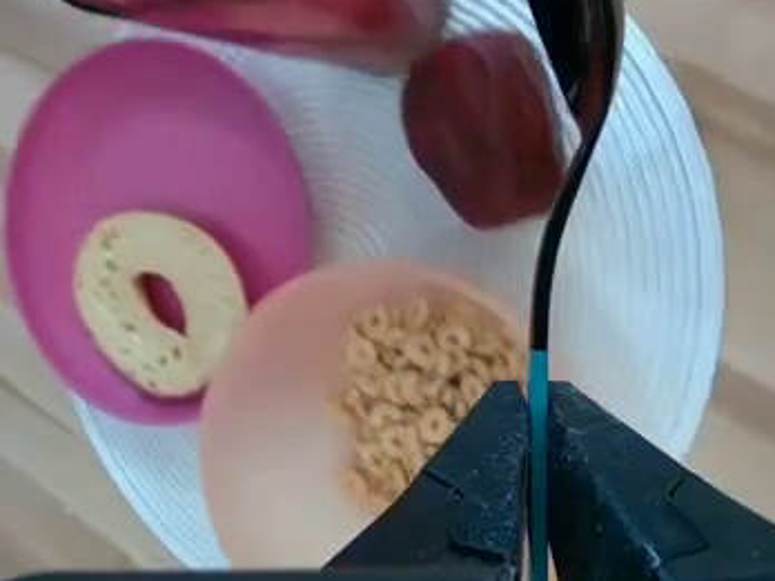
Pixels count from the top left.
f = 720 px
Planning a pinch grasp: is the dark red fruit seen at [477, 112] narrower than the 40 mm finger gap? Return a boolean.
false
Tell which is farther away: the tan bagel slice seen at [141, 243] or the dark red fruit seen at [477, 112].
the tan bagel slice
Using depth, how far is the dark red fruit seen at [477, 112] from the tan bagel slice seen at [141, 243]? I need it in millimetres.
217 mm
